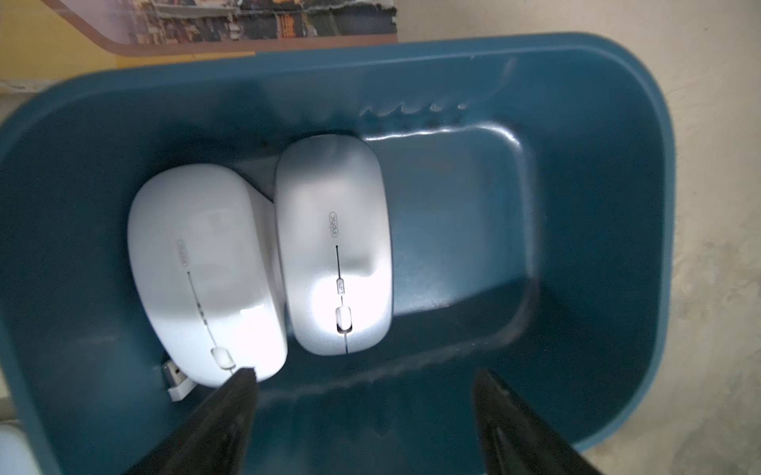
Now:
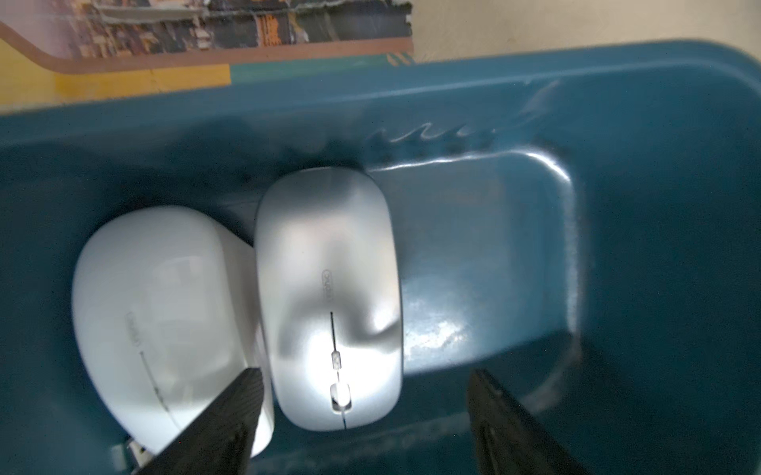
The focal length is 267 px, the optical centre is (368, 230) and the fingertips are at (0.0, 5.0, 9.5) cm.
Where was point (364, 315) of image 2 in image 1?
[363, 251]
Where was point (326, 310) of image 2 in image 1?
[332, 245]
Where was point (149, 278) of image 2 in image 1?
[193, 217]
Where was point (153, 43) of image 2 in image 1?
[195, 34]
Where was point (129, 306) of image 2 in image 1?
[178, 235]
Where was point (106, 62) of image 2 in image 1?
[157, 47]
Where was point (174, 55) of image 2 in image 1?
[212, 43]
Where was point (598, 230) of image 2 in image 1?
[546, 189]
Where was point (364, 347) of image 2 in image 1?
[363, 276]
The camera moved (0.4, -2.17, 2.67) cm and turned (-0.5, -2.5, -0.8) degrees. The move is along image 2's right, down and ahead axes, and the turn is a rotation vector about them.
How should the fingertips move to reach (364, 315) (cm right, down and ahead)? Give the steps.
Match in image 1: (363, 251)
Lens distortion: small
Corrected for the turn = (363, 251) rotated by (0.5, 2.5, 0.8) degrees = (374, 249)
Parallax in y = 249 - 315 = -66 px
Pixels from centre = 249 - 230 = 19 px
Depth = (focal length * move down - pixels from centre * move ahead) / parallax = (267 * (-2.17) - 19 * 2.67) / (-66) = (-579.39 - 50.73) / (-66) = -630.12 / (-66) = 9.5 cm
Right of the camera: about -0.1 cm
Down from the camera: about 2.8 cm
Offset = (right, down, depth) - fingertips = (-0.1, 2.8, 9.5) - (0.0, 5.0, 9.5) = (-0.1, -2.2, 0.0) cm
Between the fingers? no
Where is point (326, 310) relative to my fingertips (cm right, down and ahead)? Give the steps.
Match in image 1: (332, 245)
Lens distortion: small
Corrected for the turn = (332, 245) rotated by (0.5, 2.5, 0.8) degrees = (344, 242)
Parallax in y = 242 - 310 = -68 px
Pixels from centre = 242 - 230 = 12 px
Depth = (focal length * move down - pixels from centre * move ahead) / parallax = (267 * (-2.17) - 12 * 2.67) / (-68) = (-579.39 - 32.04) / (-68) = -611.43 / (-68) = 9.0 cm
Right of the camera: about -1.4 cm
Down from the camera: about 2.5 cm
Offset = (right, down, depth) - fingertips = (-1.4, 2.5, 9.0) - (0.0, 5.0, 9.5) = (-1.4, -2.5, -0.5) cm
Between the fingers? no
